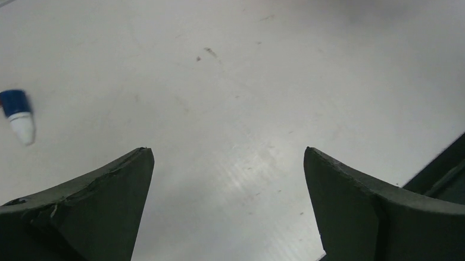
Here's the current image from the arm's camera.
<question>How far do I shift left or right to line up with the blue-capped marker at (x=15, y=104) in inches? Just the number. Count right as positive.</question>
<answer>-7.7</answer>
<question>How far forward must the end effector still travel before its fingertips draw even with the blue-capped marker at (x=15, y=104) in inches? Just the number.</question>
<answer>3.1</answer>
